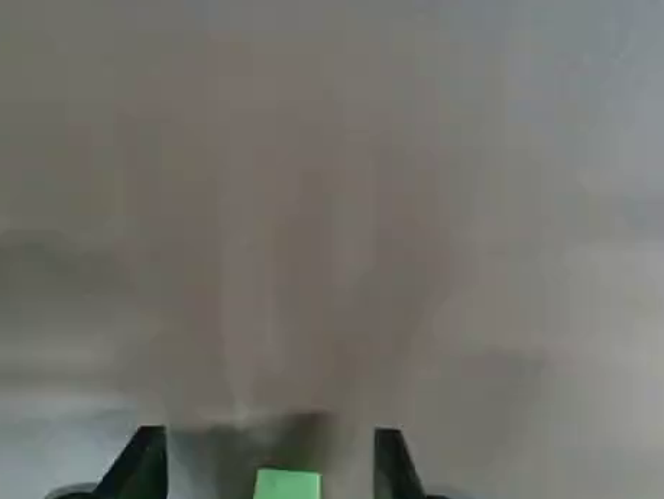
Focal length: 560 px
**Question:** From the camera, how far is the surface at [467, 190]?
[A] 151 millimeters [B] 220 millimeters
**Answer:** A

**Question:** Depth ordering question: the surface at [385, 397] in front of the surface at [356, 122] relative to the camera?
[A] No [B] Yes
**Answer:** A

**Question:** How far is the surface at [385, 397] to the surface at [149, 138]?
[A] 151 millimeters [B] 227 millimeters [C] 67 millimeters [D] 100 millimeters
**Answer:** D

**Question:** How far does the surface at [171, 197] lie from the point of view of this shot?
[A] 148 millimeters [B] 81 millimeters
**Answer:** A

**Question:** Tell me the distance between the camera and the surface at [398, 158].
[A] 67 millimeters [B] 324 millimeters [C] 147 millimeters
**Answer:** C

